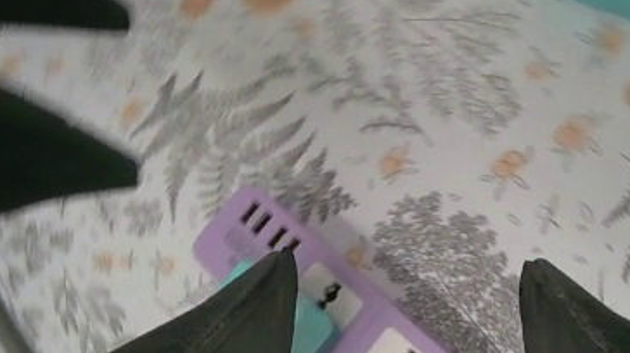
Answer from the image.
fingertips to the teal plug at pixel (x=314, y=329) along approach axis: 6 cm
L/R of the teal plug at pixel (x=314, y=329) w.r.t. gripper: left
